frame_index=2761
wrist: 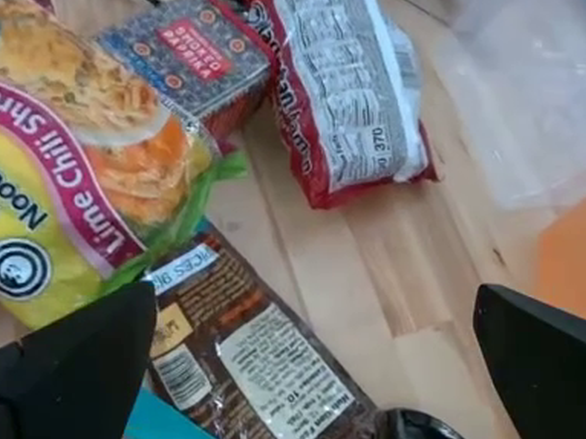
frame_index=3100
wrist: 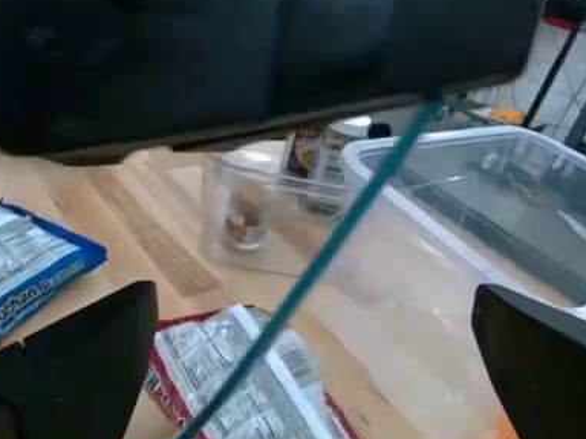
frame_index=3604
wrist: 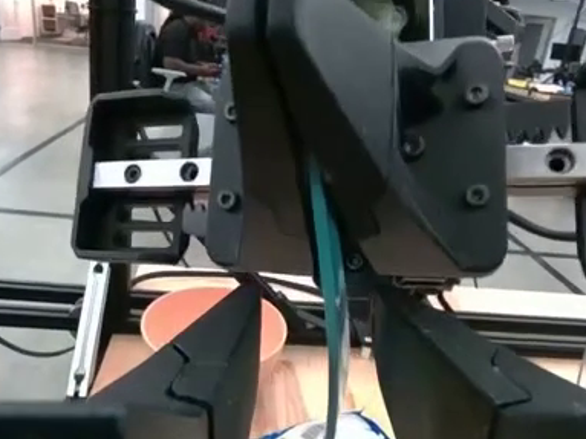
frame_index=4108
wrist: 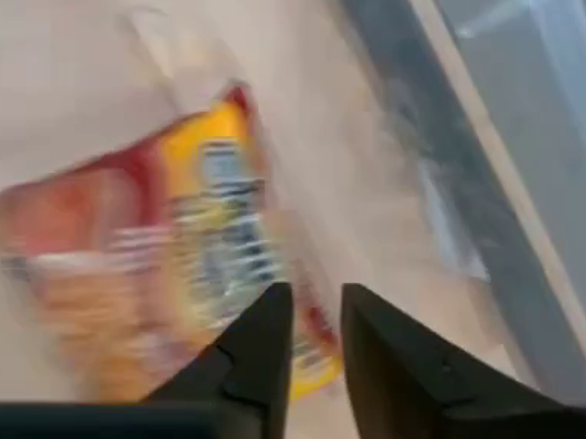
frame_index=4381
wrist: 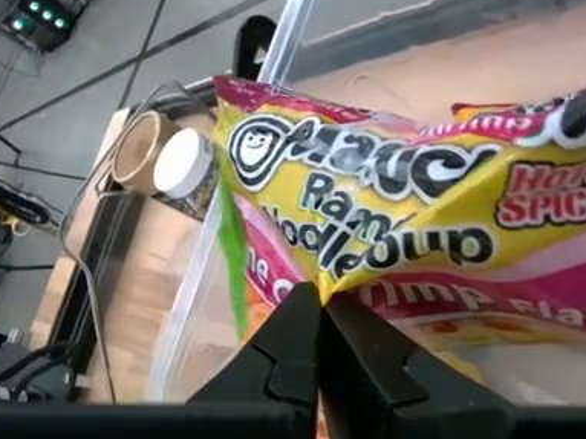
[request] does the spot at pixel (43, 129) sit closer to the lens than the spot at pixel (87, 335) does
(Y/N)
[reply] N
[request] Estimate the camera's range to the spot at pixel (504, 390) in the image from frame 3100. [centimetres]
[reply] 9.8
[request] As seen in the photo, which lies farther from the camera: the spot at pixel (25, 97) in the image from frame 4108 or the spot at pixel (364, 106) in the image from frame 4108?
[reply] spot at pixel (364, 106) in the image from frame 4108
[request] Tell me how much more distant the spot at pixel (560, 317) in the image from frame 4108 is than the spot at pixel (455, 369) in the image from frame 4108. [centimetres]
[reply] 19.9
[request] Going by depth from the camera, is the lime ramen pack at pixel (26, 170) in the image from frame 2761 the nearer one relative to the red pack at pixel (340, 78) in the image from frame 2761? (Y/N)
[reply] Y
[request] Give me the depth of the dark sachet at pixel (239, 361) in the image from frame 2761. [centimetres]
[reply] 22.1
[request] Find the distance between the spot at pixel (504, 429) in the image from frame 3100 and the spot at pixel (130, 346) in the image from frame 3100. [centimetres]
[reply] 31.2
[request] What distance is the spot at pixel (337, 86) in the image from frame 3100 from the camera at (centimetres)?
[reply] 8.1
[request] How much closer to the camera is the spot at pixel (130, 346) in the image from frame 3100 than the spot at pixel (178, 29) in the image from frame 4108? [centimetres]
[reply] 13.2
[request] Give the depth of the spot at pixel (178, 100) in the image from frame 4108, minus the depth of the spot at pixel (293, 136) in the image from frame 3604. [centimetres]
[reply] 13.3
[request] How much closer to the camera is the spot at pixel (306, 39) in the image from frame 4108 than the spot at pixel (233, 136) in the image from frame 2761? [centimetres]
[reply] 4.7
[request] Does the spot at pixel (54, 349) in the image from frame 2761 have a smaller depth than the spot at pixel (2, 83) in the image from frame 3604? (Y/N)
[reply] Y
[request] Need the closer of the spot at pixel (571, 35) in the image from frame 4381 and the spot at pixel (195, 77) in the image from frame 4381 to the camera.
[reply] spot at pixel (571, 35) in the image from frame 4381
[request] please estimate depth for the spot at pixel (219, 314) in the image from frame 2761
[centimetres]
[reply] 22.0
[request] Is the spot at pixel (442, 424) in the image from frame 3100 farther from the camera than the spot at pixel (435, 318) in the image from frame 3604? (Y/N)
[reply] Y
